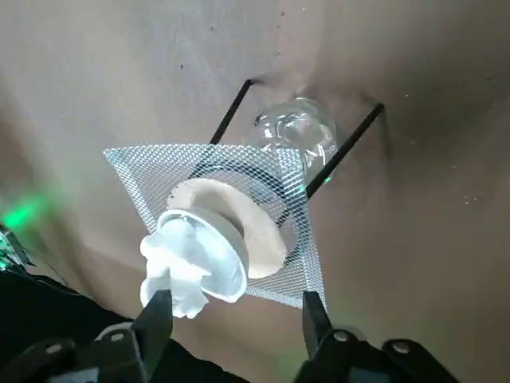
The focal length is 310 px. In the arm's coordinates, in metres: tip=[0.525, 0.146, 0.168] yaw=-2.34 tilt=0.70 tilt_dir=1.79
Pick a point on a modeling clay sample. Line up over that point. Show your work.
Modeling clay sample: at (177, 272)
Where the gripper would land: (249, 282)
Offset right in the picture ≈ -0.032 m
Offset up in the picture ≈ 0.013 m
Picture right, in the arm's axes = (cos(yaw), sin(yaw)) = (cos(-2.34), sin(-2.34)) = (-0.696, -0.718)
Picture up, in the arm's axes = (-sin(yaw), cos(yaw)) = (0.718, -0.696)
Move = offset right × picture right + offset up × picture up = -0.032 × (-0.696, -0.718) + 0.013 × (0.718, -0.696) = (0.032, 0.014) m
New position = tip + move = (0.525, 0.146) + (0.032, 0.014) = (0.557, 0.160) m
Distance to move = √(0.032² + 0.014²) = 0.035 m
Lined up before the move (within 0.02 m)? 0.035 ≥ 0.02, so no
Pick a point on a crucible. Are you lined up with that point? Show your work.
Crucible: at (226, 254)
Where the gripper would land: (249, 282)
Offset right in the picture ≈ -0.013 m
Offset up in the picture ≈ 0.015 m
Picture right, in the arm's axes = (cos(yaw), sin(yaw)) = (cos(-2.34), sin(-2.34)) = (-0.696, -0.718)
Picture up, in the arm's axes = (-sin(yaw), cos(yaw)) = (0.718, -0.696)
Move = offset right × picture right + offset up × picture up = -0.013 × (-0.696, -0.718) + 0.015 × (0.718, -0.696) = (0.020, -0.001) m
New position = tip + move = (0.525, 0.146) + (0.020, -0.001) = (0.545, 0.145) m
Distance to move = √(0.020² + (-0.001)²) = 0.02002 m
Lined up (within 0.02 m)? 0.02002 ≥ 0.02, so no
